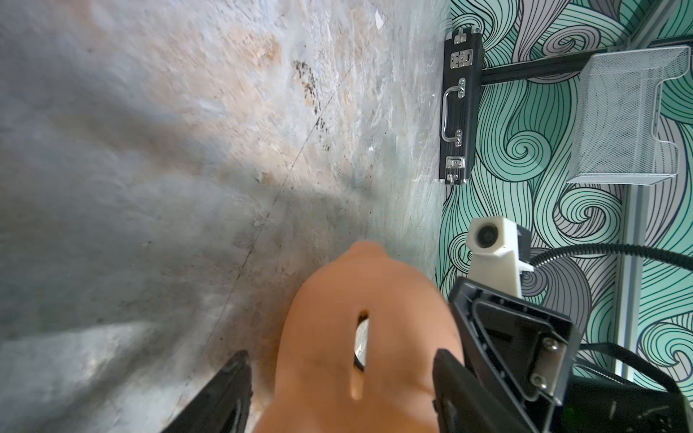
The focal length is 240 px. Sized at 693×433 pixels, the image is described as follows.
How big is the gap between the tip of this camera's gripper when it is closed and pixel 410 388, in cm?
3.0

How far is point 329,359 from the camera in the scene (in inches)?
4.21

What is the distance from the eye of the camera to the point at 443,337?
0.363ft

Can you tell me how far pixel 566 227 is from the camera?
2.090ft

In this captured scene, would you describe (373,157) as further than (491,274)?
Yes

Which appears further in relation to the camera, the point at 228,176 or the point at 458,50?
the point at 458,50

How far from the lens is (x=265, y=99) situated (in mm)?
128

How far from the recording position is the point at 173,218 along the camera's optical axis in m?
0.095

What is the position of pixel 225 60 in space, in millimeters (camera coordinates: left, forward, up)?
(51, 108, 67)

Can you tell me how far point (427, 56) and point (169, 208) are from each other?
1.464 feet

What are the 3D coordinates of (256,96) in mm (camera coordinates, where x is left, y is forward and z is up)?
(43, 123, 59)

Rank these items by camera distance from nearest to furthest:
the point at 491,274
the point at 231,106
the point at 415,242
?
the point at 231,106 → the point at 491,274 → the point at 415,242

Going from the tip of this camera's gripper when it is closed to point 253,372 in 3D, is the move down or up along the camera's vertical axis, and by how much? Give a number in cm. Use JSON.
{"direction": "down", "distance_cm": 3.0}

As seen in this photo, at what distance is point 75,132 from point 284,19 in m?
0.112

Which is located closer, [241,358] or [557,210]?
[241,358]

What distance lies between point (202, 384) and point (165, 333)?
0.110ft

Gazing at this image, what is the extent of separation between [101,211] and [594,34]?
0.961m

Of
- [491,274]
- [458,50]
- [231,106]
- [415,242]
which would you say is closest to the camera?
[231,106]

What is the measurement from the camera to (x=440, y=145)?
0.569 metres

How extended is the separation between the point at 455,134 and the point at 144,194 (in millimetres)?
586

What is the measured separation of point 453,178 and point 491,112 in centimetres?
32.0

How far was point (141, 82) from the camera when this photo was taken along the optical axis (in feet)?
0.273

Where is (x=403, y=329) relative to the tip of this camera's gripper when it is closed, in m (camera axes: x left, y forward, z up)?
(-0.027, 0.010, 0.006)

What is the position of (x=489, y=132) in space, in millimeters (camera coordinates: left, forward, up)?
(-449, 730, 250)

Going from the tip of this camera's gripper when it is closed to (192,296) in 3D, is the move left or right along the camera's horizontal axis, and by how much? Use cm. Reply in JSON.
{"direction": "left", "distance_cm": 6.4}

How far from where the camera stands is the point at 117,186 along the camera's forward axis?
80 mm

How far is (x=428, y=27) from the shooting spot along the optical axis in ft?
1.277
